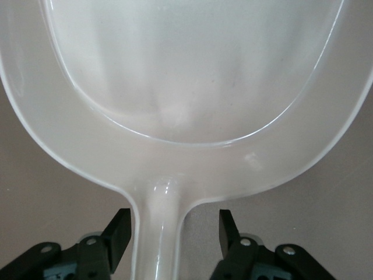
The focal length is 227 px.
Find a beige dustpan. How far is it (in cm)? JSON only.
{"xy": [198, 87], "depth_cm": 17.1}
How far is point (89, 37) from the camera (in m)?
0.163
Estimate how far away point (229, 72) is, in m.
0.165
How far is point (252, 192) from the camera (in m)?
0.127
